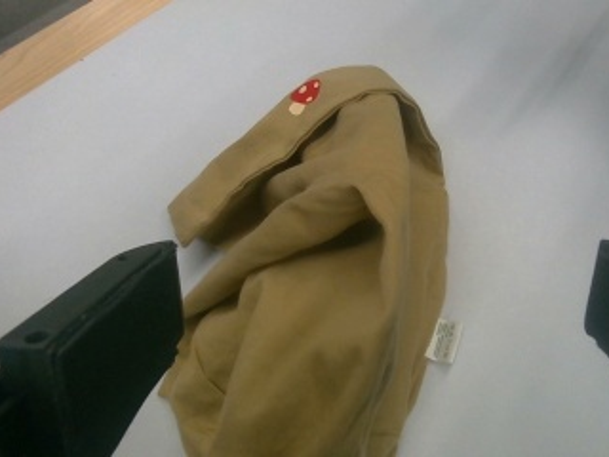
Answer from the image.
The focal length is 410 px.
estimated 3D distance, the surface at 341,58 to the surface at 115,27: 23 cm
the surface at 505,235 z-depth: 27 cm
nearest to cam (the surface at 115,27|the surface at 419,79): the surface at 419,79
